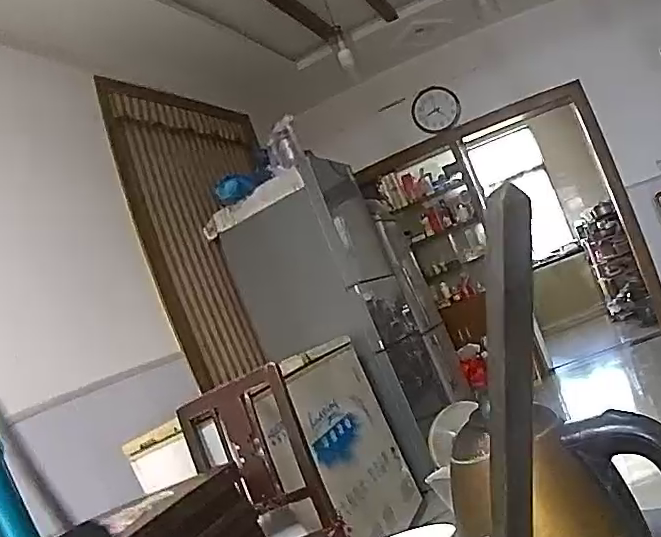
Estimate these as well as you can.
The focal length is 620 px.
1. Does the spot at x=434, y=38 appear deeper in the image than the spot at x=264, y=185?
yes
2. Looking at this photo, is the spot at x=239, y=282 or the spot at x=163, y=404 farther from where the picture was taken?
Out of the spot at x=239, y=282 and the spot at x=163, y=404, the one further from the camera is the spot at x=239, y=282.
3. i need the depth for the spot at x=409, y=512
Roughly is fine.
The distance between the lens and the spot at x=409, y=512 is 8 feet.
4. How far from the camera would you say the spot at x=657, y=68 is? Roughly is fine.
The camera's distance to the spot at x=657, y=68 comes out to 13 feet.
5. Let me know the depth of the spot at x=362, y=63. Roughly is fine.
The z-distance from the camera to the spot at x=362, y=63 is 14 feet.
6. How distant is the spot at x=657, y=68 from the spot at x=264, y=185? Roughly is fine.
The straight-line distance between the spot at x=264, y=185 and the spot at x=657, y=68 is 10 feet.
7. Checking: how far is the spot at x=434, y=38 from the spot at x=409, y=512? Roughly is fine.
The actual distance between the spot at x=434, y=38 and the spot at x=409, y=512 is close to 11 feet.
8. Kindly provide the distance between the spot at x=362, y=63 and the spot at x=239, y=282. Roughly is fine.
From the spot at x=362, y=63 to the spot at x=239, y=282 it is 7 feet.
